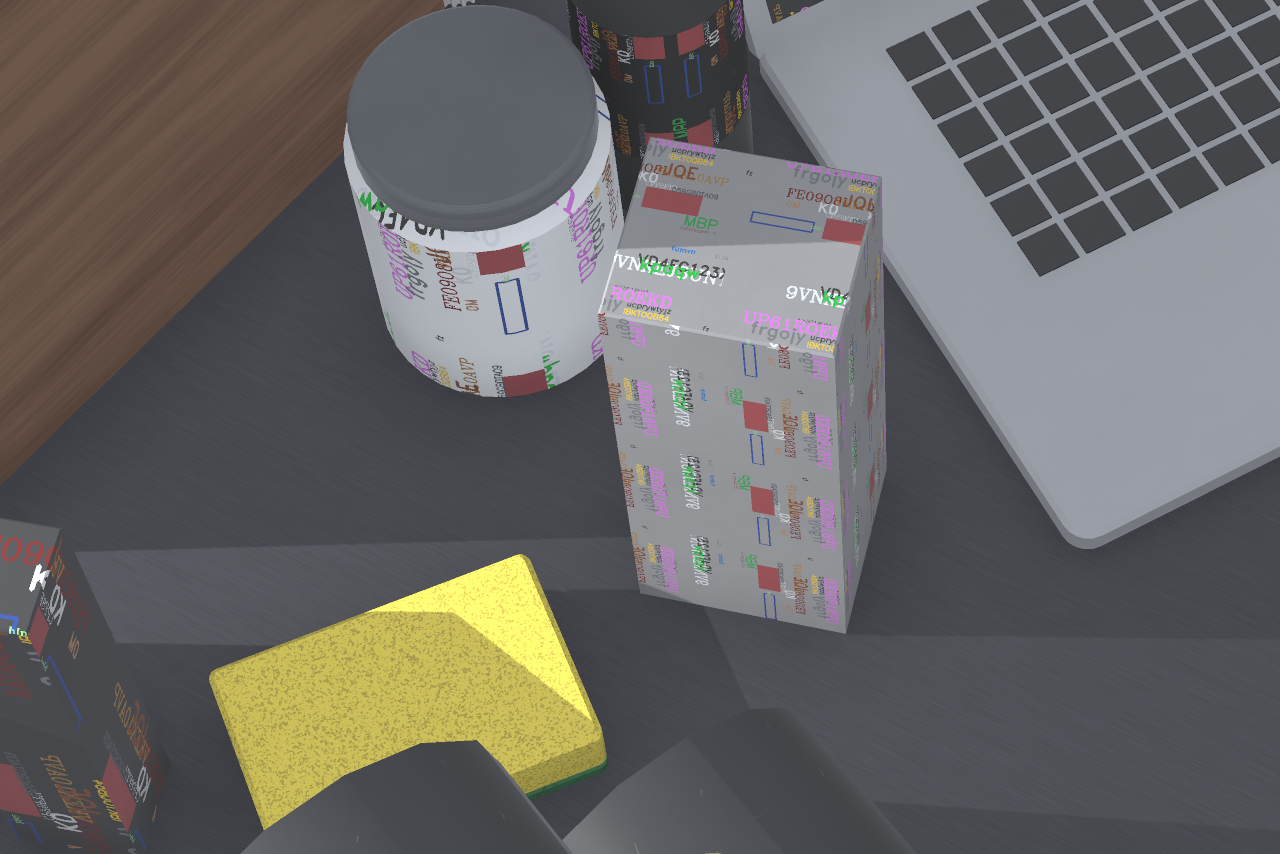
**Question:** What's the z-distance of the box near (749,379) from the camera?
**Answer:** 1.07 meters

**Question:** Determine whether the sponge near (415,691) is positioned at a distance of less than 2 meters from the camera.
**Answer:** Yes

**Question:** What's the as-the-crow-flies distance from the box near (749,379) to the jar near (485,197)?
**Answer:** 0.13 meters

**Question:** What's the camera's distance to the jar near (485,197)?
**Answer:** 1.16 meters

**Question:** Could you estimate how far the spot at pixel (565,665) is from the camera?
**Answer:** 1.18 meters

**Question:** Please give distance of the spot at pixel (1117,594) from the sponge near (415,691).
**Answer:** 0.24 meters

**Question:** Estimate the camera's range to the spot at pixel (1113,168).
**Answer:** 1.28 meters

